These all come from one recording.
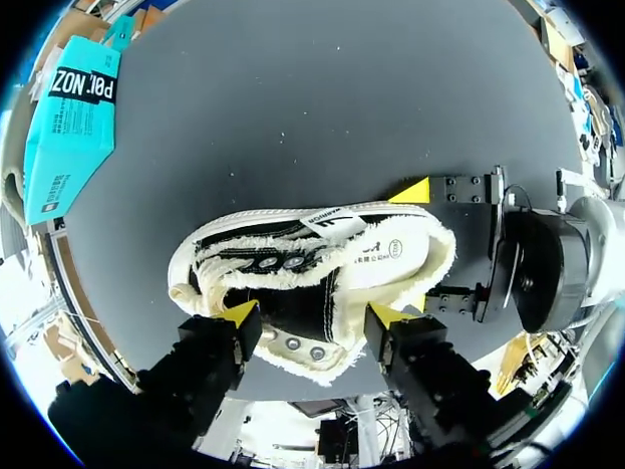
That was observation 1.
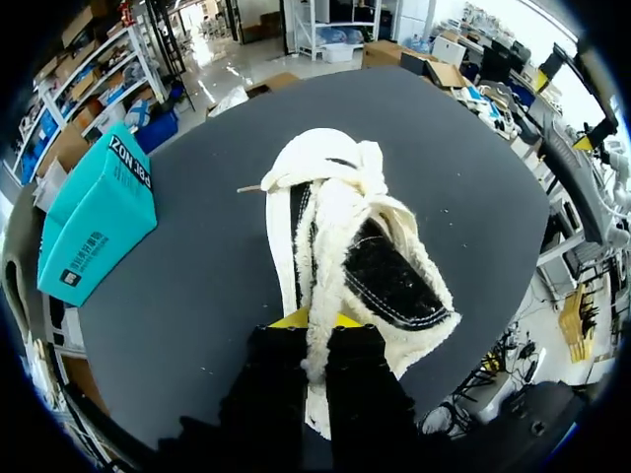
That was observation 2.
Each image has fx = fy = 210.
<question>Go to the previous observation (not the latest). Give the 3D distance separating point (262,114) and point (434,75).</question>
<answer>about 7.2 in</answer>
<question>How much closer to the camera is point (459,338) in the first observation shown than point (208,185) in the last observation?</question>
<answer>3.9 in</answer>
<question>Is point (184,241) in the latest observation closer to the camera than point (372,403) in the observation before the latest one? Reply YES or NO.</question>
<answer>YES</answer>
